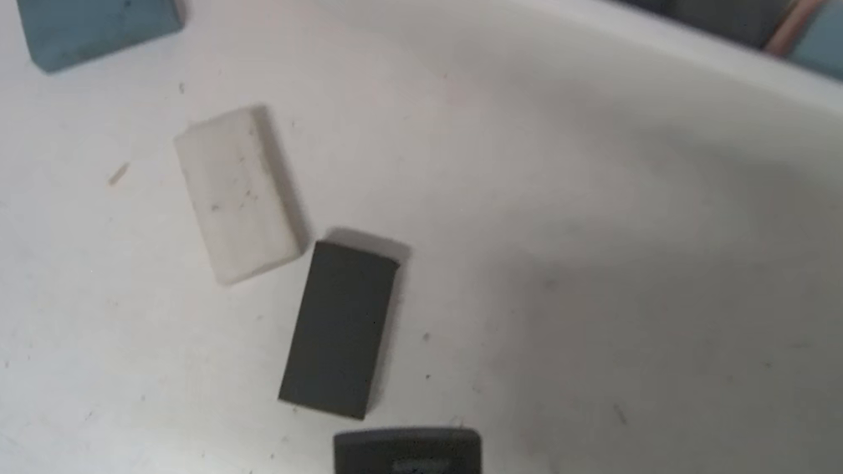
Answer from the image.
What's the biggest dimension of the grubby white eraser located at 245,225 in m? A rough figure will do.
Best guess, 0.05 metres.
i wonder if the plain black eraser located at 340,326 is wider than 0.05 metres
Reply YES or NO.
NO
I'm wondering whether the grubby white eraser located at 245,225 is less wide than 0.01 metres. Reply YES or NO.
NO
